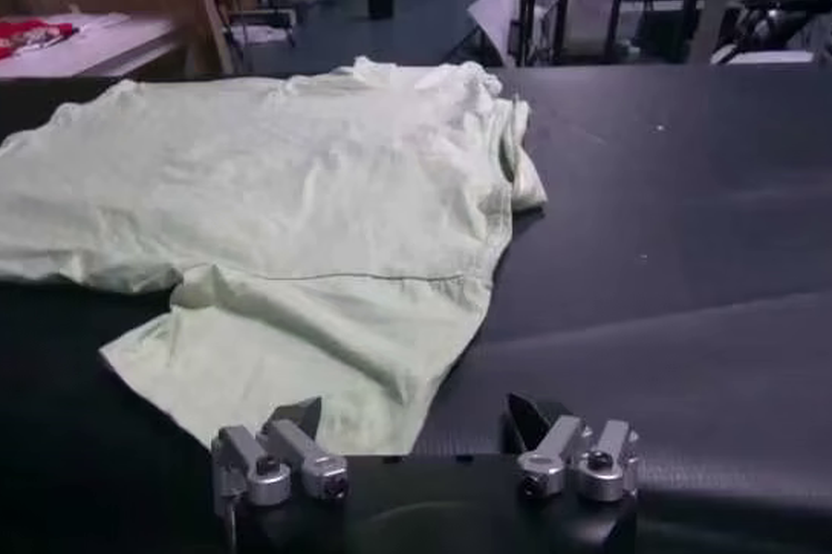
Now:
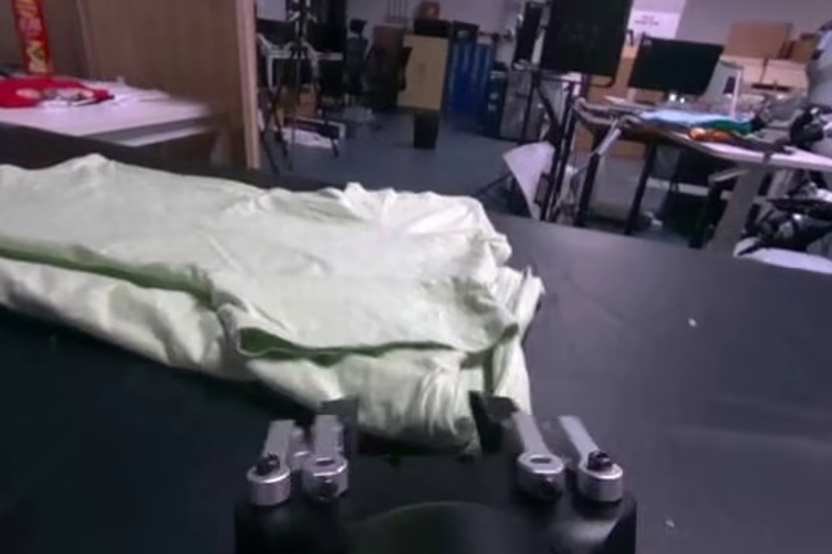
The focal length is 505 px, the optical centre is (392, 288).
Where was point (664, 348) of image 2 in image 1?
[639, 149]
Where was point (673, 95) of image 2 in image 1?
out of view
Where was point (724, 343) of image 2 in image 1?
[686, 137]
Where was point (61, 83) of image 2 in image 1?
[22, 25]
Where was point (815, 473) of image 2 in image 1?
[748, 209]
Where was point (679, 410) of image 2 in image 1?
[652, 189]
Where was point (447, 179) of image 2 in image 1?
[412, 48]
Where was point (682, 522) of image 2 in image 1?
[656, 252]
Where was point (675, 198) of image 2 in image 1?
[650, 19]
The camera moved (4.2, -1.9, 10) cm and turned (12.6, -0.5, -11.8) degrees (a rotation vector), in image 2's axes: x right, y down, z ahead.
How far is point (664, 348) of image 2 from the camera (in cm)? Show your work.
In image 1: (639, 149)
Lens distortion: small
With the camera's turn undone = (639, 149) rotated by (-12.6, 0.5, 11.8) degrees = (650, 314)
Shift in y = 314 - 348 = -34 px
Pixels from centre = 314 - 288 = 26 px
Depth = (focal length · move down - pixels from centre · move ahead) / shift = (505 · (-1.9) - 26 · 10) / (-34) = (-959.5 - 260) / (-34) = -1219.5 / (-34) = 35.9 cm
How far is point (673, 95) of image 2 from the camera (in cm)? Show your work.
In image 1: out of view, so can't triangulate
Depth by eye ≈ 340.1 cm
